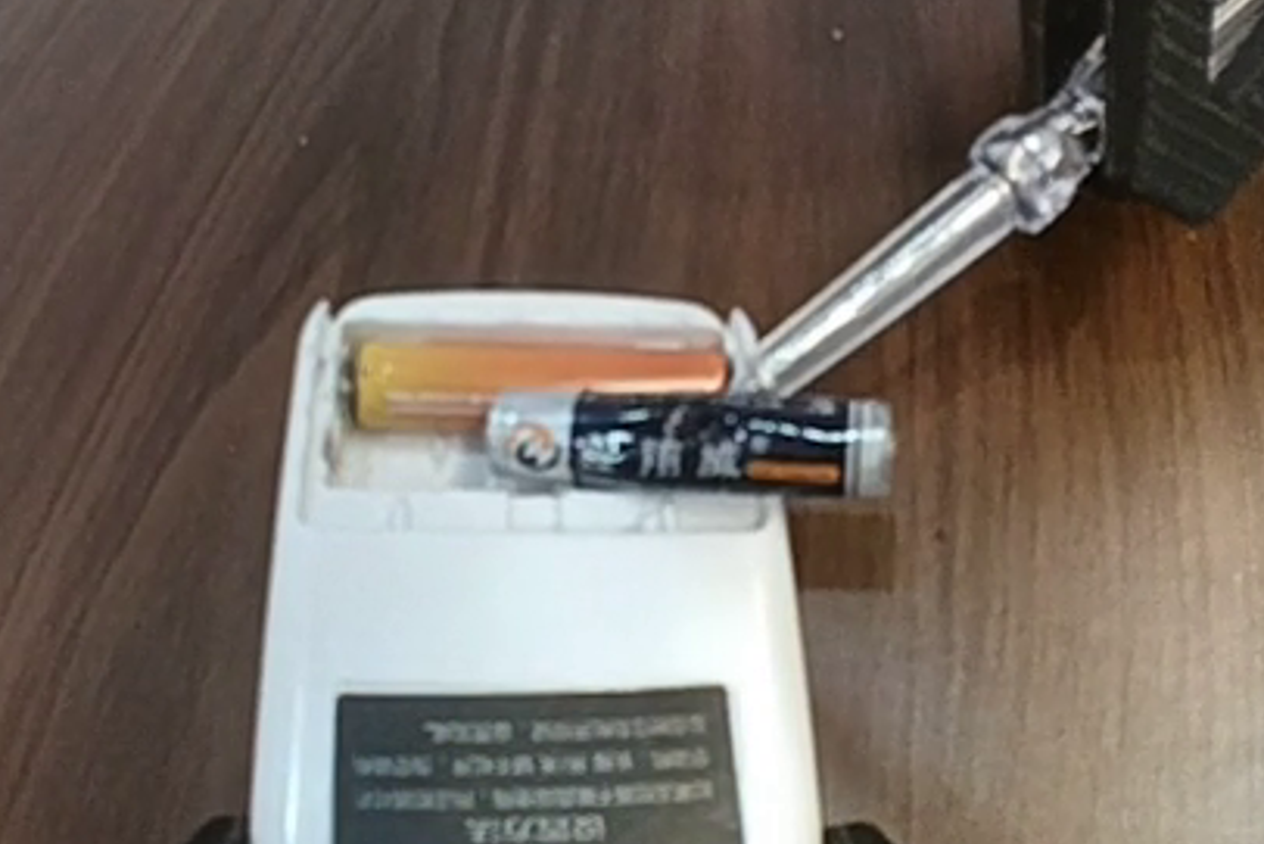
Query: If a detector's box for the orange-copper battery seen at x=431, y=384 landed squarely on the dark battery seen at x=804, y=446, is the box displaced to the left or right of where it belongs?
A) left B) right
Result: B) right
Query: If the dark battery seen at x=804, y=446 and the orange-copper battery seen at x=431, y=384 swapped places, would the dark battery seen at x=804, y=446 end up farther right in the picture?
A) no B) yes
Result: A) no
